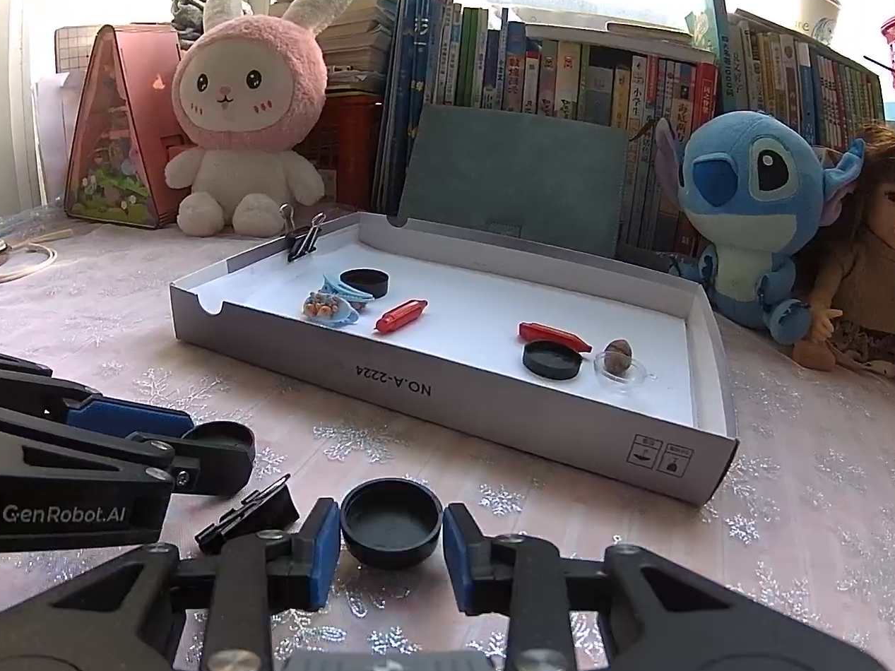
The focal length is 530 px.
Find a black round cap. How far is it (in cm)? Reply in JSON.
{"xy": [390, 517], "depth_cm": 16.0}
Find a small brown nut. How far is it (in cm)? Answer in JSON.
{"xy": [617, 354], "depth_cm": 28.3}
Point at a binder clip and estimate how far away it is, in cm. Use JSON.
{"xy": [268, 508], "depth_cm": 16.5}
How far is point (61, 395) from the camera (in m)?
0.17
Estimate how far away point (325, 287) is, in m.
0.35
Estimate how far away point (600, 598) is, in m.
0.08
